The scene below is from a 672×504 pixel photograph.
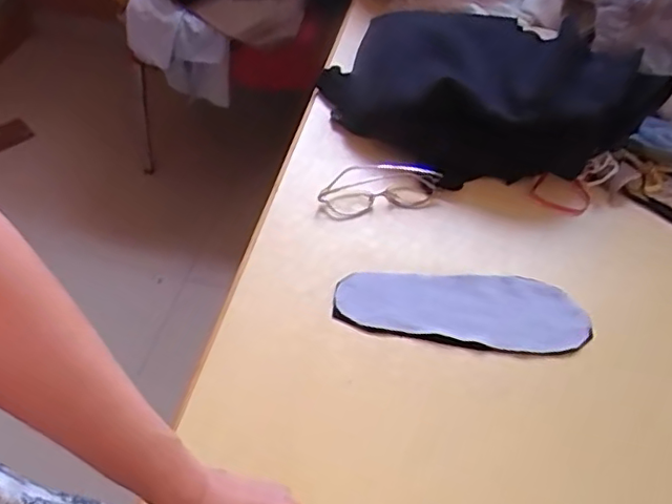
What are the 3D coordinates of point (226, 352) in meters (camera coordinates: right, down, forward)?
(-0.094, 0.086, 0.540)

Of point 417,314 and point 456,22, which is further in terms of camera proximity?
point 456,22

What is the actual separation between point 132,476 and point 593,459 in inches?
13.78

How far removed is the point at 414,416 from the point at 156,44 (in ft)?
3.183

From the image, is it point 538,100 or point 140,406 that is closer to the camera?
point 140,406

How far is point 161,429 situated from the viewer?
34.9 cm

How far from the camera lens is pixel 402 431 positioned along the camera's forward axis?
0.508 meters

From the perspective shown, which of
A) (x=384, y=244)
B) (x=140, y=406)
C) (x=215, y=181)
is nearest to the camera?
(x=140, y=406)

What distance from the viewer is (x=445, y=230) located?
63.1 cm

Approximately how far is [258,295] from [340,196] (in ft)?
0.449

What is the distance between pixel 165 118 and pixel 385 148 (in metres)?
0.855

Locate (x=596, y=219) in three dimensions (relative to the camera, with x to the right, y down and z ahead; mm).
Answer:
(274, -34, 668)

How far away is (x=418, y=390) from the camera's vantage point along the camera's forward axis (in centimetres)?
52.8

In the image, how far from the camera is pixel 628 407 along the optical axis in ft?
1.732

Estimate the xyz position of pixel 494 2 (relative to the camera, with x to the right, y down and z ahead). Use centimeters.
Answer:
(20.3, -32.1, 81.2)

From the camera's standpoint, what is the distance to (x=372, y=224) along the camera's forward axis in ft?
2.031

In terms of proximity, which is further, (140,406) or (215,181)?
(215,181)

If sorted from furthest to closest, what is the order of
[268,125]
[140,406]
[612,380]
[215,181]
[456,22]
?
[215,181] > [268,125] > [456,22] > [612,380] > [140,406]

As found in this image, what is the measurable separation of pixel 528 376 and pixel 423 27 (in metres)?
0.447

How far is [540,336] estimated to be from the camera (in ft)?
1.840

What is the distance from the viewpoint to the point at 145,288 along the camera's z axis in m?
1.261

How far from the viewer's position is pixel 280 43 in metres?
1.141

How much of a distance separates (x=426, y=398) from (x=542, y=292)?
0.520 ft
